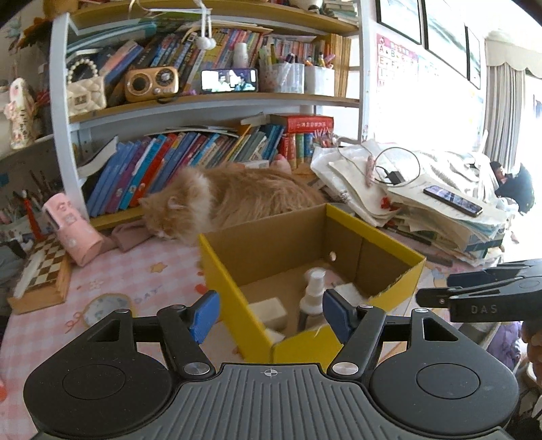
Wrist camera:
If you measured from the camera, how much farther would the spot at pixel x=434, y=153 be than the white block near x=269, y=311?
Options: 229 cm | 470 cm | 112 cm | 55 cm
112 cm
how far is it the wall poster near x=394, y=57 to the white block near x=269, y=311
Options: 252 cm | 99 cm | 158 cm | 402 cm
158 cm
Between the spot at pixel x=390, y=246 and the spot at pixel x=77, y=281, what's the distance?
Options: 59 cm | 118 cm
59 cm
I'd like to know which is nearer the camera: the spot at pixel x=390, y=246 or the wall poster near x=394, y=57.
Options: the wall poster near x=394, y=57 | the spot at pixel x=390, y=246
the spot at pixel x=390, y=246
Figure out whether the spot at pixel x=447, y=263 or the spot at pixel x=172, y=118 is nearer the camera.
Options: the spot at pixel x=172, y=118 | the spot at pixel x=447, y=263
the spot at pixel x=447, y=263
